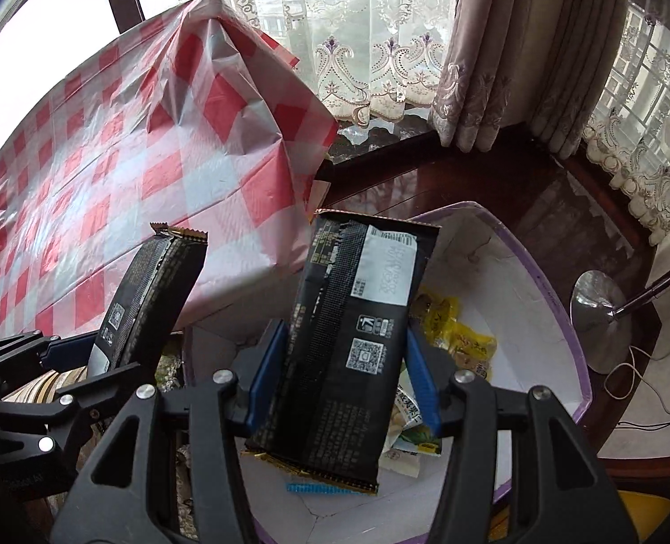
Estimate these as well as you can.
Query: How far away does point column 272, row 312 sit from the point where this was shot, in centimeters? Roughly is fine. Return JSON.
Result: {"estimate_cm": 28}
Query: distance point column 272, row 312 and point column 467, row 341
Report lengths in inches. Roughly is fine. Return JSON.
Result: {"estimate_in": 8}
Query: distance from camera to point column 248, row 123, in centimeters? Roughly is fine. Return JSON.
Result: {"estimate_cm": 21}
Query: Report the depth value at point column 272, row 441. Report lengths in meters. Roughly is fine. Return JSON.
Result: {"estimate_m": 0.10}
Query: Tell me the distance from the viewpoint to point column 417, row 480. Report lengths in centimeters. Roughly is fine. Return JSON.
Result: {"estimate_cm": 23}
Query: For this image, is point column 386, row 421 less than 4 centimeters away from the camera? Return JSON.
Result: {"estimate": false}
